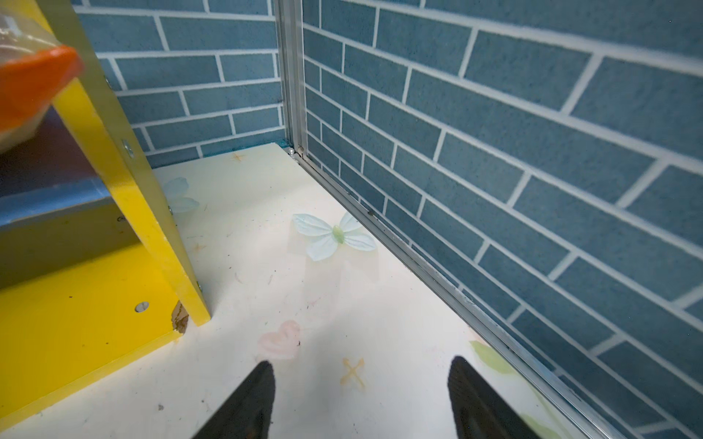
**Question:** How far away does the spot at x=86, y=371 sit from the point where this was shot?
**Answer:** Approximately 0.179 meters.

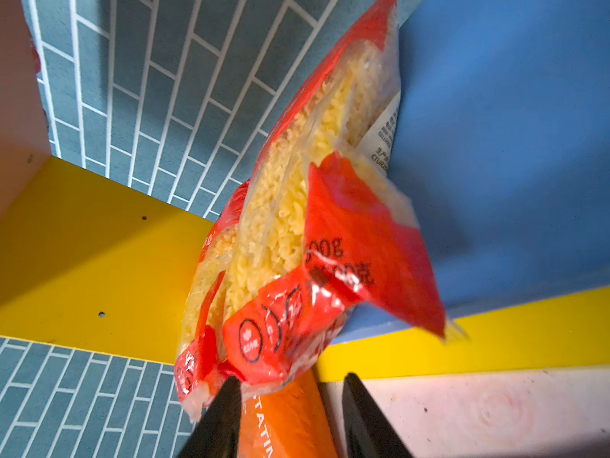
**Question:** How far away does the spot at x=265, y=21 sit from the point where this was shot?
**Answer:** Approximately 0.301 meters.

